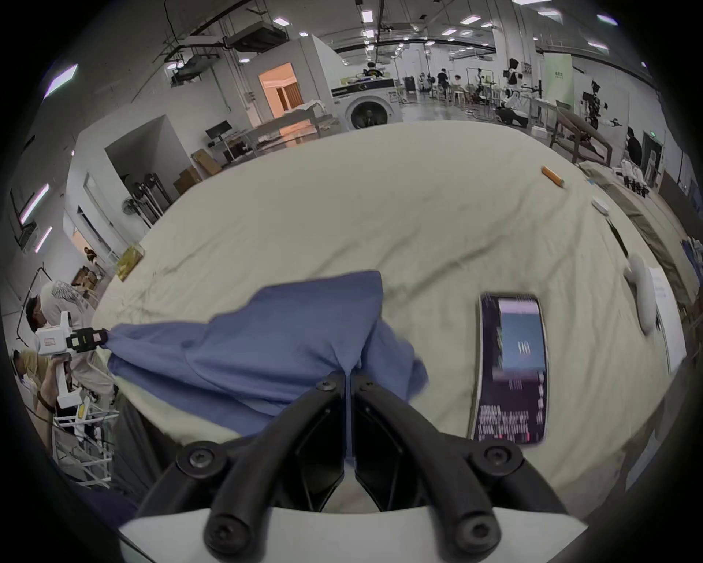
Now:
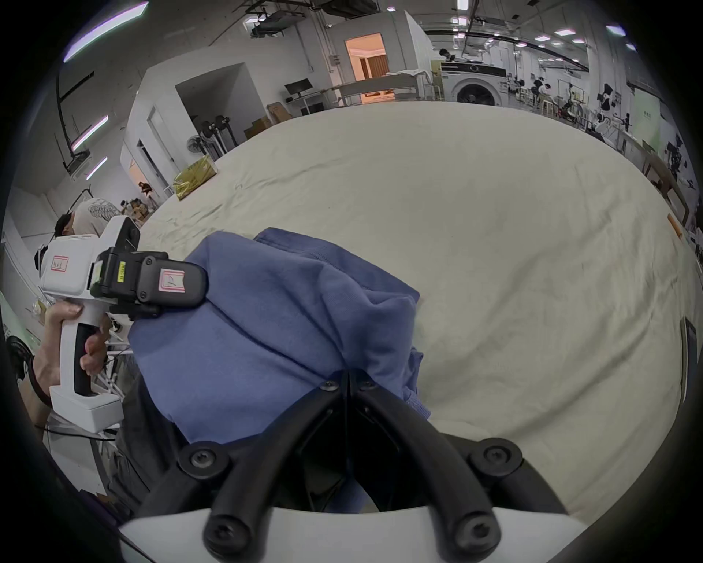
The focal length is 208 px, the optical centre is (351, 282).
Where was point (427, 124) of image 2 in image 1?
[267, 190]
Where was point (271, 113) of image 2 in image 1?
[196, 161]
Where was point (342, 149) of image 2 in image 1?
[206, 236]
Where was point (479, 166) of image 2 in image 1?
[264, 234]
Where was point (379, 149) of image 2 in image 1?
[221, 233]
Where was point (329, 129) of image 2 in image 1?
[211, 207]
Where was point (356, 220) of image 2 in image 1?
[193, 298]
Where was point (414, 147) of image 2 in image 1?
[239, 227]
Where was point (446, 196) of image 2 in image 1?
[230, 272]
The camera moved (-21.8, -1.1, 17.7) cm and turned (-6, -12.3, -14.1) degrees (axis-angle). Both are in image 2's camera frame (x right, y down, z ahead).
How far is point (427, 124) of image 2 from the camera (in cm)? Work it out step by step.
Match in image 1: (267, 190)
Lens distortion: too large to triangulate
Depth ≈ 35.1 cm
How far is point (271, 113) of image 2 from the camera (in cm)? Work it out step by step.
Match in image 1: (196, 161)
Lens distortion: too large to triangulate
Depth ≈ 393.1 cm
